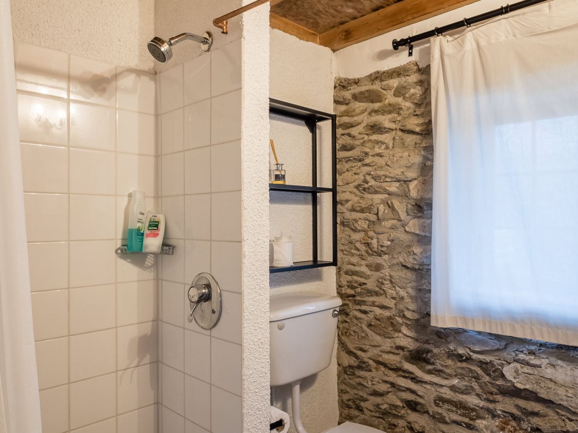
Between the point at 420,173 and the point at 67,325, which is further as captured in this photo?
the point at 420,173

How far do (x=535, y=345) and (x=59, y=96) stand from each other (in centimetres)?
196

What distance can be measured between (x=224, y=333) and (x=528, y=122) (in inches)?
53.6

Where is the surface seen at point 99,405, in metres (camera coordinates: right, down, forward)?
(-0.66, 0.66, 1.43)

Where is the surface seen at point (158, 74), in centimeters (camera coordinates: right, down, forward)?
(-50, -55, 159)

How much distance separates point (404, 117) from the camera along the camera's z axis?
6.46 ft

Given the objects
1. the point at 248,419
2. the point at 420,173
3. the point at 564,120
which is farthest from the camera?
the point at 420,173

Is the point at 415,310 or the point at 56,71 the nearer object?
the point at 56,71

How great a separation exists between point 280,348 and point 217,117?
100cm

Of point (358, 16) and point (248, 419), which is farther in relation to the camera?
point (358, 16)

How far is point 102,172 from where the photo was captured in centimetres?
145

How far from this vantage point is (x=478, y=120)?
1676 mm

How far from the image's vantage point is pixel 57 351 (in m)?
1.35

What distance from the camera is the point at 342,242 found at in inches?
88.2

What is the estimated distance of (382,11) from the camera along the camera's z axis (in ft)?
6.76

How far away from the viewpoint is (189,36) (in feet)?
4.23

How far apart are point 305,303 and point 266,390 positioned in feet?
1.89

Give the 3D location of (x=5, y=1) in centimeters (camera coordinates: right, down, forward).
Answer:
(-40, -30, 58)

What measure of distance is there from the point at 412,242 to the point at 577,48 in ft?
3.22

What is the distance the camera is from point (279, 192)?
2.04 m

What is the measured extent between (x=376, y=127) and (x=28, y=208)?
60.8 inches

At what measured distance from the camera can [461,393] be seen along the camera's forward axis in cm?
178

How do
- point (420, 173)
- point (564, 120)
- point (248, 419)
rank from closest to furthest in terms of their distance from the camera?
point (248, 419), point (564, 120), point (420, 173)
